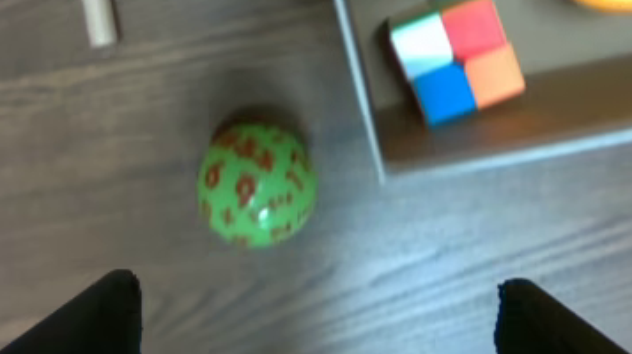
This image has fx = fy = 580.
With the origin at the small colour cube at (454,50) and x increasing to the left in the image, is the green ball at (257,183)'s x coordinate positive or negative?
Positive.
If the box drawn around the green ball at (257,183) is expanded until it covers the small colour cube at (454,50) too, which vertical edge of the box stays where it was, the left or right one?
Left.
